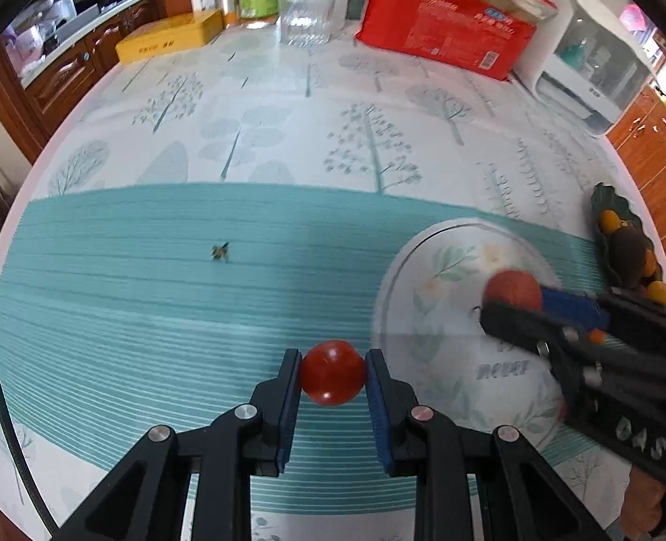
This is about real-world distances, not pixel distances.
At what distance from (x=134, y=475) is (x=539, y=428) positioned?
0.252m

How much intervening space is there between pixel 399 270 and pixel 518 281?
9.0cm

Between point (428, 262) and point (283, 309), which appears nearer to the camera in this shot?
point (283, 309)

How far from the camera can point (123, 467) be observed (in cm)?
4.6

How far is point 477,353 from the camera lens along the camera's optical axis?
178 millimetres

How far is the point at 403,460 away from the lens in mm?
63

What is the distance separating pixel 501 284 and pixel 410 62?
0.395 metres

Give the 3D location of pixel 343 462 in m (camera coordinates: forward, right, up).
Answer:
(0.143, 0.007, -0.112)

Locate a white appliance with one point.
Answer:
[587, 75]

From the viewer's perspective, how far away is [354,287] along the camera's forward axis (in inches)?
7.41

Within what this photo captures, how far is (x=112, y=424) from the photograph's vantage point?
0.130 metres

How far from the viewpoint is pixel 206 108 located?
0.825 ft

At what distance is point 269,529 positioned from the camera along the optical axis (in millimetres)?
119

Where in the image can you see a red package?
(443,39)

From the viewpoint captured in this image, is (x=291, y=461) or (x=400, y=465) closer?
(x=400, y=465)

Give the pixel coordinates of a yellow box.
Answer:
[167, 43]

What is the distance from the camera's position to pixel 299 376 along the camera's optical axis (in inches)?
4.26

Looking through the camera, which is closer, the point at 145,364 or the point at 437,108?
the point at 145,364

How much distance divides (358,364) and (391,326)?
74 mm

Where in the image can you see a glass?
[304, 25]

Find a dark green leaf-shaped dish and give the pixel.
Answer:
(603, 198)

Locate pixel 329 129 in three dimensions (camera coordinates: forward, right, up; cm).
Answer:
(24.9, -0.3, 13.4)

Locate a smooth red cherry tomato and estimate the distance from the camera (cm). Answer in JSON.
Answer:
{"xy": [333, 372], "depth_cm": 10.7}
